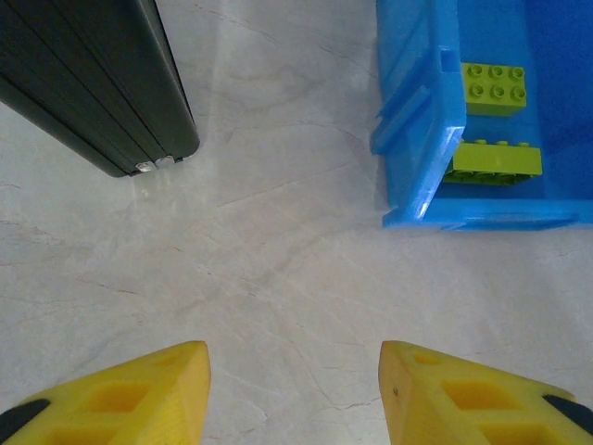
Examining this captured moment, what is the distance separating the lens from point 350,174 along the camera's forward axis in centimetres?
26.9

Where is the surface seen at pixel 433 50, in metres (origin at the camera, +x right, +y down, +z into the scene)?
(0.066, -0.081, 0.169)

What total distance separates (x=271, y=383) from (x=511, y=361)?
17.2 cm

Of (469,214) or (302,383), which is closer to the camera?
(469,214)

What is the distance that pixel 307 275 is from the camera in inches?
10.06

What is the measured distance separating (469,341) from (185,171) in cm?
23.6

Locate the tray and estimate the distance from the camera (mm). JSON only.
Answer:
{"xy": [417, 120], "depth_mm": 192}

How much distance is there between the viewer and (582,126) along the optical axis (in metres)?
0.25

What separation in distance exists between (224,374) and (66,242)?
0.456 ft

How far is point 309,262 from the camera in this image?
0.843 feet

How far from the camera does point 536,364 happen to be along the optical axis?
260mm

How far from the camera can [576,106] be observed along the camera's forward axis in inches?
9.93

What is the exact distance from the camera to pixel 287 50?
0.28 m

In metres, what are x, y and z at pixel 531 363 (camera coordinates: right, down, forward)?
(0.173, 0.101, 0.260)

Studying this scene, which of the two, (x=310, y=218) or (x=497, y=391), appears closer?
(x=497, y=391)

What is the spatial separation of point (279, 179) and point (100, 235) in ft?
0.42

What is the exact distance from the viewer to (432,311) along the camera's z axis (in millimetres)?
259

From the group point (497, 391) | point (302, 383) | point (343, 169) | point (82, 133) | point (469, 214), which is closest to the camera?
point (497, 391)
